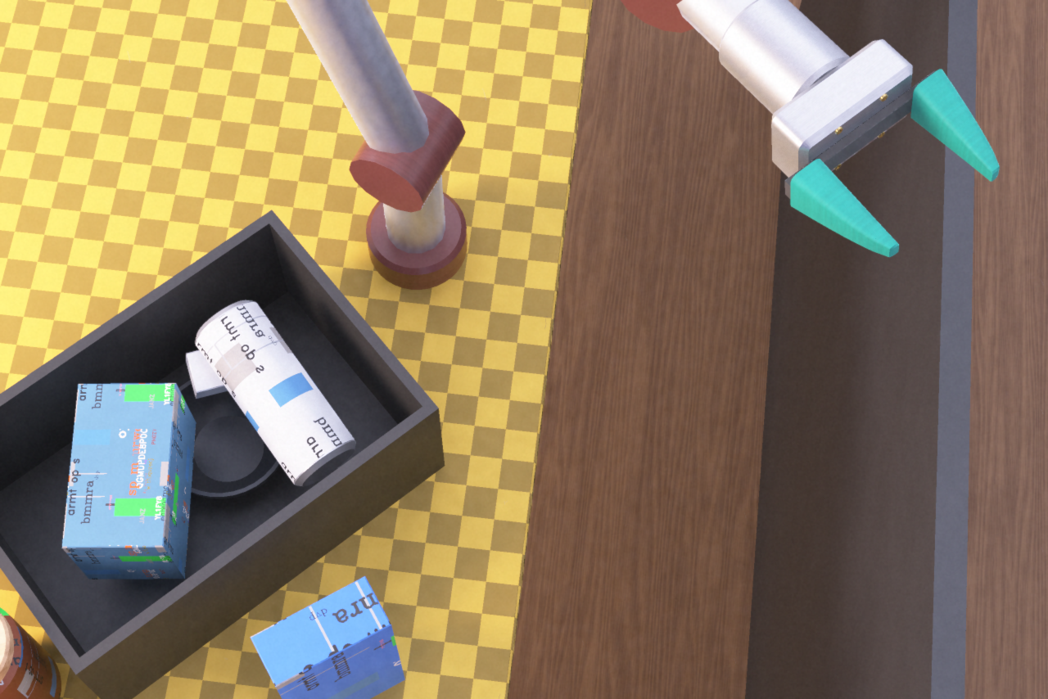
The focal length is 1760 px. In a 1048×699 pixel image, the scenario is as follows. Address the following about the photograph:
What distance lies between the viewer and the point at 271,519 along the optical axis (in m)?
1.192

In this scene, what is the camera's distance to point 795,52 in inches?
40.63

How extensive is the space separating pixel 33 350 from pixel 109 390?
0.172 metres

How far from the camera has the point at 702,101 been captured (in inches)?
94.79

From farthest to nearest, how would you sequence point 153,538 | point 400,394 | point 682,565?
1. point 682,565
2. point 400,394
3. point 153,538

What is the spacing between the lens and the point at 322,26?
111.9 cm

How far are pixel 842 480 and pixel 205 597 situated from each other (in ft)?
1.882

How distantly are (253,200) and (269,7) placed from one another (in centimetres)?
18.6

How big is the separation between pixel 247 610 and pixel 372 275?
28.6 centimetres

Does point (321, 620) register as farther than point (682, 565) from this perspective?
No

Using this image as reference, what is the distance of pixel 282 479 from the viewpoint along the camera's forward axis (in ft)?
4.352

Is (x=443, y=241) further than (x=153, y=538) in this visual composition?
Yes

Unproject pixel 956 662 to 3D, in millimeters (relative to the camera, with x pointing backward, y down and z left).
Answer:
(-1055, 188, -260)

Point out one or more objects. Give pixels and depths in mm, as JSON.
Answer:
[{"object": "box", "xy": [333, 648], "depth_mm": 1117}]

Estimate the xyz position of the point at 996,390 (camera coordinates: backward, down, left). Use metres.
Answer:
(-2.241, 0.053, -0.603)

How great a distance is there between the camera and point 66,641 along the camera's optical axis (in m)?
1.158

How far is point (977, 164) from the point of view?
1013 millimetres

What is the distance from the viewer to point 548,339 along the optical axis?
1377 mm
